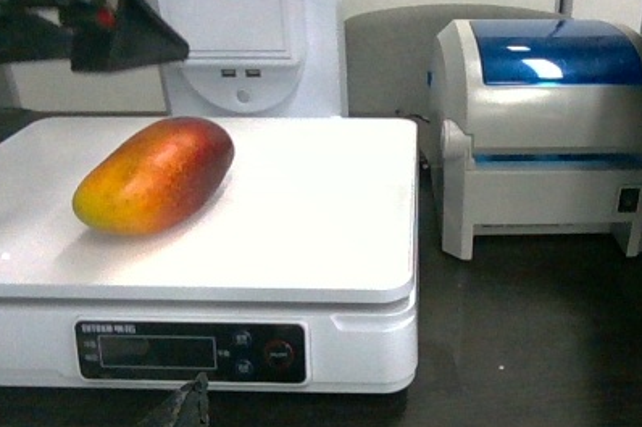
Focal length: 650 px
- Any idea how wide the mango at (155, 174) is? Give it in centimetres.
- It measures about 6.1 centimetres.
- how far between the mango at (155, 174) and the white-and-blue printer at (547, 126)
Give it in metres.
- approx 0.279 metres
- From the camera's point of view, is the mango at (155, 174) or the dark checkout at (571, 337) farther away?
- That's the dark checkout.
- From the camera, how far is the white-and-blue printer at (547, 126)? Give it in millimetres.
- Somewhere near 488 millimetres.
